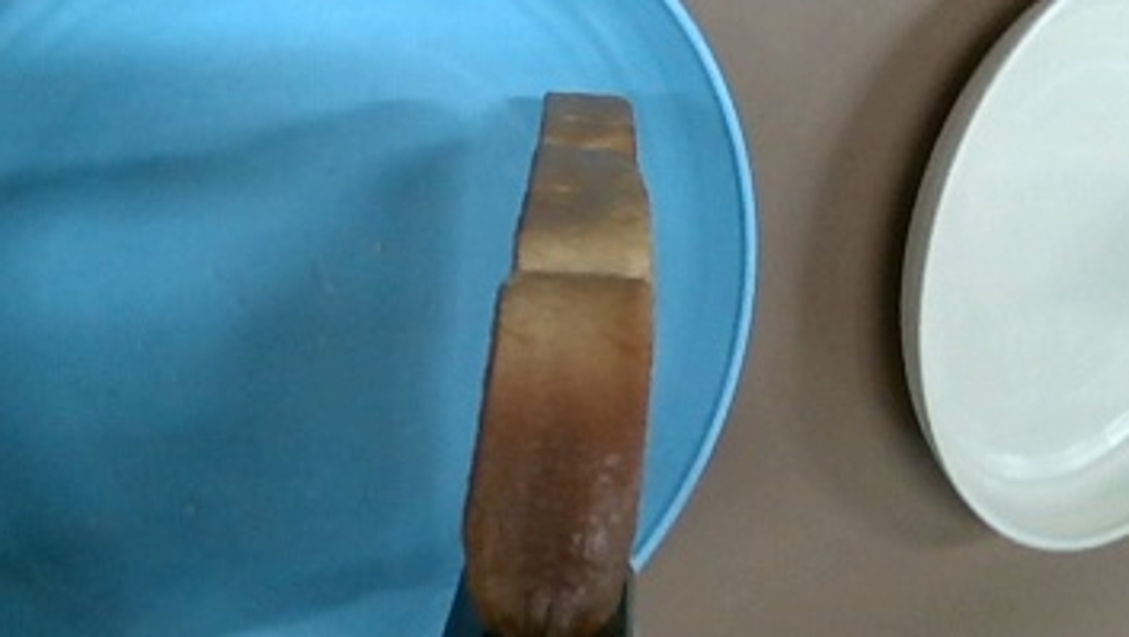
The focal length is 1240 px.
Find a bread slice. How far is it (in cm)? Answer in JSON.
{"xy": [554, 372], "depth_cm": 14.3}
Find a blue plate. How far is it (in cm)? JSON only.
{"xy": [68, 340], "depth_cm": 24.4}
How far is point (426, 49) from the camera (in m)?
0.28
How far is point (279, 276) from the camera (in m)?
0.27
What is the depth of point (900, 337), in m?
0.38
